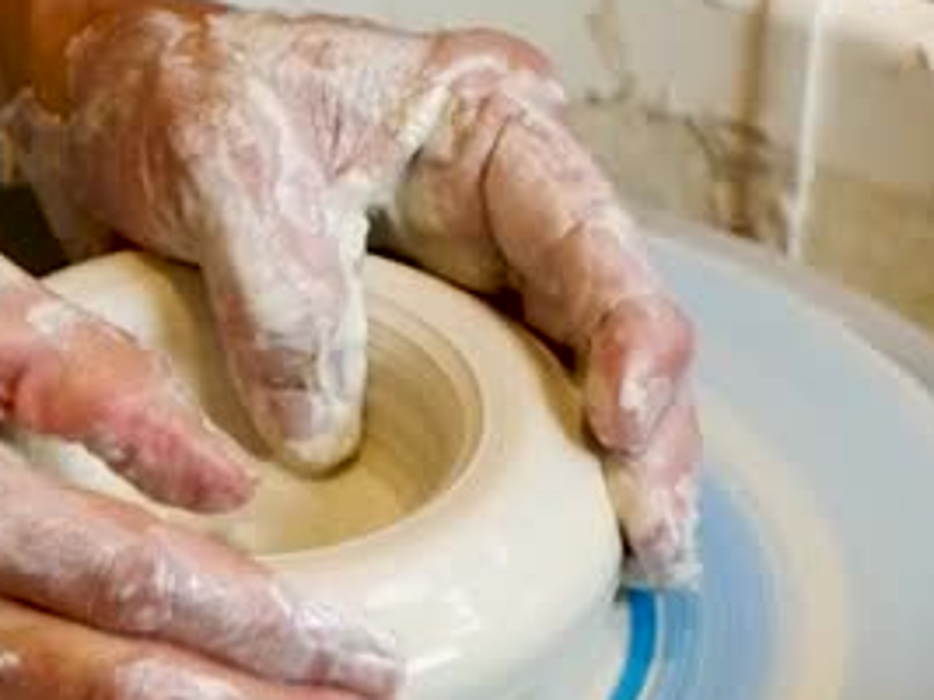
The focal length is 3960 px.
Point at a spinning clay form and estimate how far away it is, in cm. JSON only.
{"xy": [414, 491], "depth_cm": 94.9}
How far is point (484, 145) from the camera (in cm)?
96.7
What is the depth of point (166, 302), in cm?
97.3
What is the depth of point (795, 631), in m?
0.934
